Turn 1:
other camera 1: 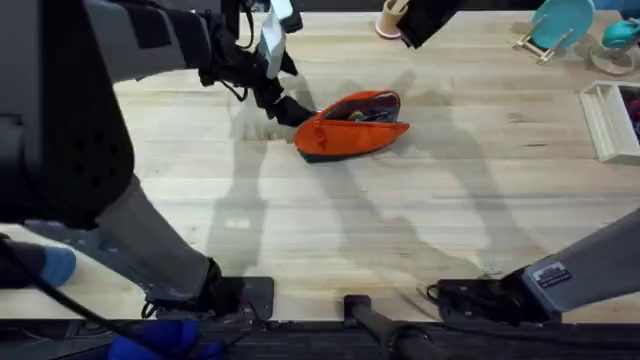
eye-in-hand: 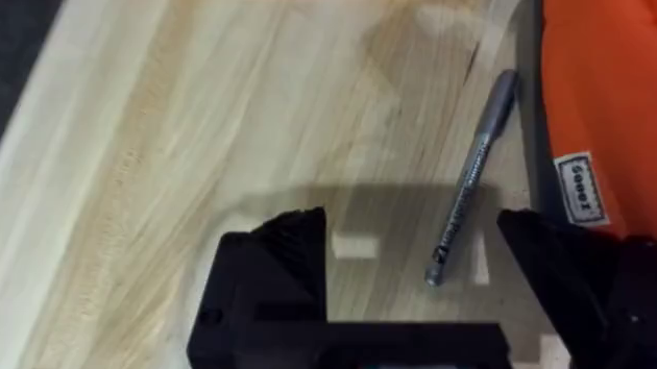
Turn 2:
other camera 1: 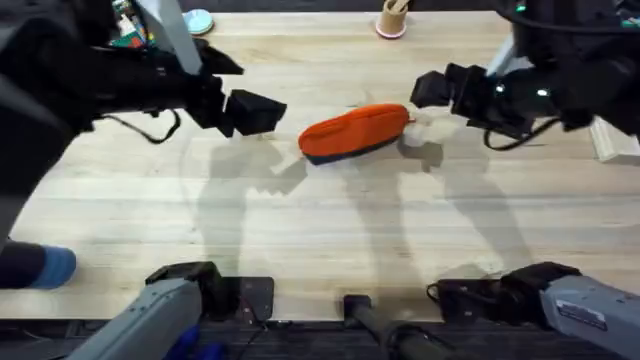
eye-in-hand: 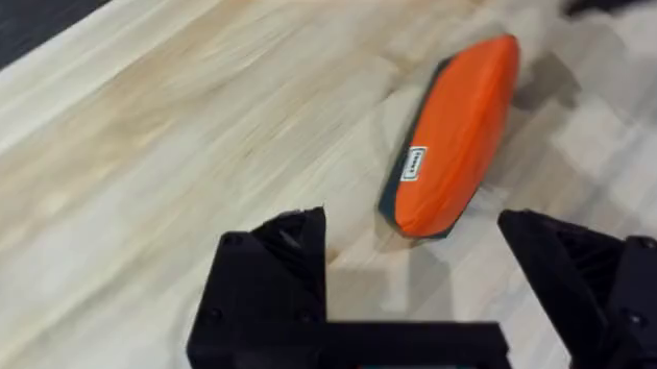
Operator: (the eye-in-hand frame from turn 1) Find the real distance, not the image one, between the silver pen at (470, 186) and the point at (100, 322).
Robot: about 0.262 m
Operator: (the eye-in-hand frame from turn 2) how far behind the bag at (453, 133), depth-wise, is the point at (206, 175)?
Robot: about 0.064 m
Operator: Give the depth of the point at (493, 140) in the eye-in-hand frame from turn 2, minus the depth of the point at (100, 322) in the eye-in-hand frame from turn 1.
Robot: 0.092 m
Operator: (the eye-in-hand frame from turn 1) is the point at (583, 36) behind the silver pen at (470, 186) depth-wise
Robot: nope
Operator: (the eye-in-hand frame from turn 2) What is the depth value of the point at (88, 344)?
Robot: about 0.343 m
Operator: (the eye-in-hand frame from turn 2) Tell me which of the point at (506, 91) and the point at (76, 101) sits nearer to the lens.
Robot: the point at (506, 91)
